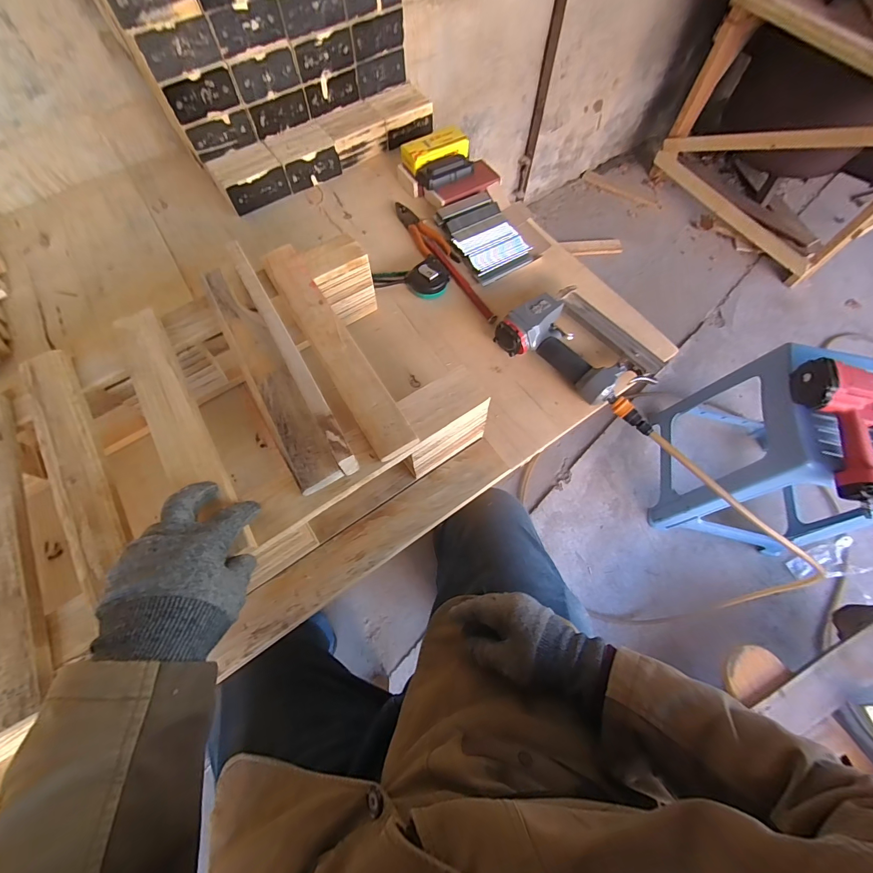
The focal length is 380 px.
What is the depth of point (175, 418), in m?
0.408
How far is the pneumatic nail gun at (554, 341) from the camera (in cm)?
59.6
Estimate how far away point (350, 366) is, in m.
0.462
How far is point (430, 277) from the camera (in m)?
0.647
